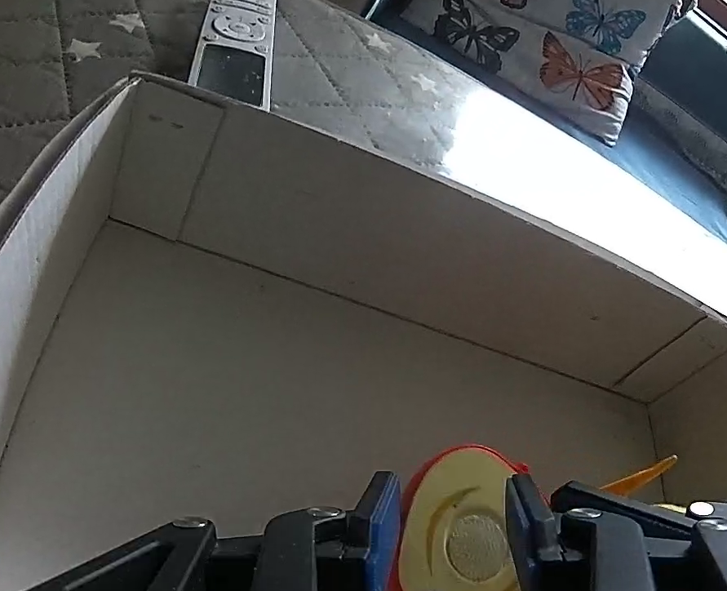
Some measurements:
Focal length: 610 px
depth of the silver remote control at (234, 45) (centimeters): 32.1
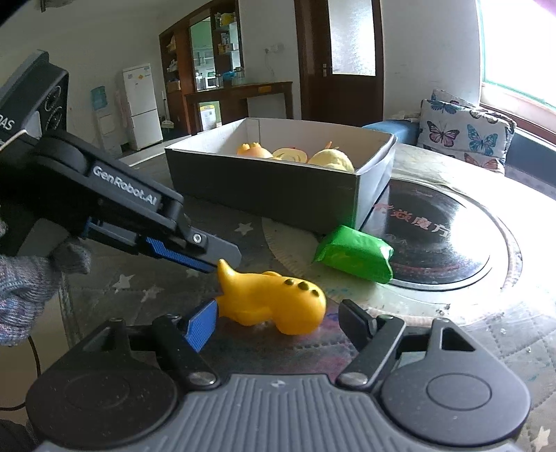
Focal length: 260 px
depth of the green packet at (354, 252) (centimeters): 19.4
